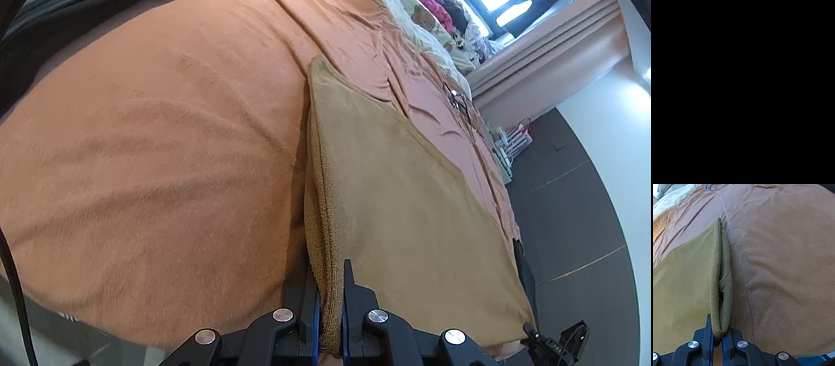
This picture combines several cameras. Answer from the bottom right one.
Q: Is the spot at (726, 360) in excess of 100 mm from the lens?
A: no
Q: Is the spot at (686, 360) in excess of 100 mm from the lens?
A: no
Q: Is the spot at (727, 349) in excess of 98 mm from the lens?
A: no
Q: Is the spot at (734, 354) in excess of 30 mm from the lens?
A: yes
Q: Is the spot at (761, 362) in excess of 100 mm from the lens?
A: no
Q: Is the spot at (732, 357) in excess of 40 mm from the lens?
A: yes
